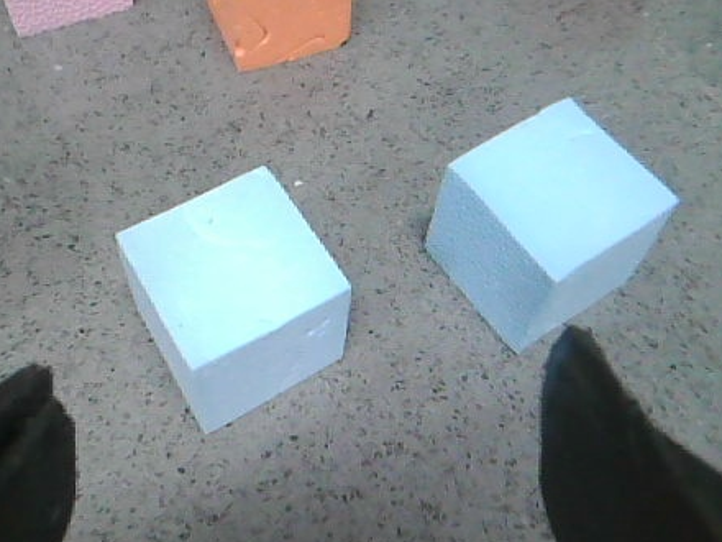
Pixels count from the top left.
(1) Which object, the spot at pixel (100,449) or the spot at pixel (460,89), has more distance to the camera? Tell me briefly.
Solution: The more distant is the spot at pixel (460,89).
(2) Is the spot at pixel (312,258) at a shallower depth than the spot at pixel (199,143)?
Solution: yep
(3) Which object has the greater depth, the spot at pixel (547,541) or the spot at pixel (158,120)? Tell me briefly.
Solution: The spot at pixel (158,120) lies farther out.
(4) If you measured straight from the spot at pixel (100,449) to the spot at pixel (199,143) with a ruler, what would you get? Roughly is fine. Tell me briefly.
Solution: Around 144 millimeters, point to point.
